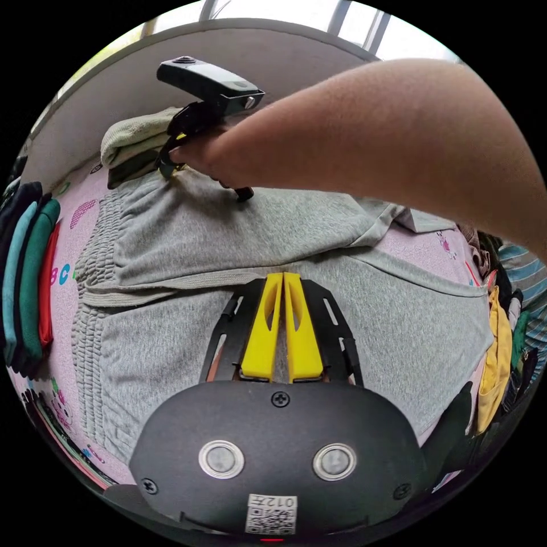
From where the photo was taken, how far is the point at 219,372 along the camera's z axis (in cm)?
6.0

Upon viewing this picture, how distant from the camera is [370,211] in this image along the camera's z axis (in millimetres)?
298

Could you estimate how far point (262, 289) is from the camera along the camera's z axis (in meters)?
0.108

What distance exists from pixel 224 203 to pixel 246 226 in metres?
0.064

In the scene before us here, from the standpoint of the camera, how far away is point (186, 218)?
0.217m

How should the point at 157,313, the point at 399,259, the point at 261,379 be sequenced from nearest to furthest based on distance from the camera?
the point at 261,379 < the point at 157,313 < the point at 399,259

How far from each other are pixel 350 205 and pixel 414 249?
0.669 feet

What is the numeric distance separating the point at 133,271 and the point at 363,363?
31.6 centimetres

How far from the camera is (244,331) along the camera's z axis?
79 mm

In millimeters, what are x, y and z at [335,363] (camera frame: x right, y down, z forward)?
(27, 39, 64)

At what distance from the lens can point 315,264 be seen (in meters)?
0.217

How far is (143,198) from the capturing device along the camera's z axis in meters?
0.211

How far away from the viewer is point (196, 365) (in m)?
0.143

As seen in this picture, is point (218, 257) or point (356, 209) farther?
point (356, 209)

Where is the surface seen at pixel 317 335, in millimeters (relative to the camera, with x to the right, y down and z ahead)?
(21, 30, 77)

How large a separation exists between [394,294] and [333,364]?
241 millimetres

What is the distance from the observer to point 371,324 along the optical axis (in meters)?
0.200

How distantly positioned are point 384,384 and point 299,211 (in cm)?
30.2

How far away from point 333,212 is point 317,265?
0.116 m

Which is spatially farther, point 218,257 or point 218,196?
point 218,196

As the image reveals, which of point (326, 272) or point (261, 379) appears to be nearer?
point (261, 379)

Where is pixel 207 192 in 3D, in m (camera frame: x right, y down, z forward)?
(-0.119, -0.147, 0.242)

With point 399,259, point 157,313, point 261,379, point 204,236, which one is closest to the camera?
point 261,379
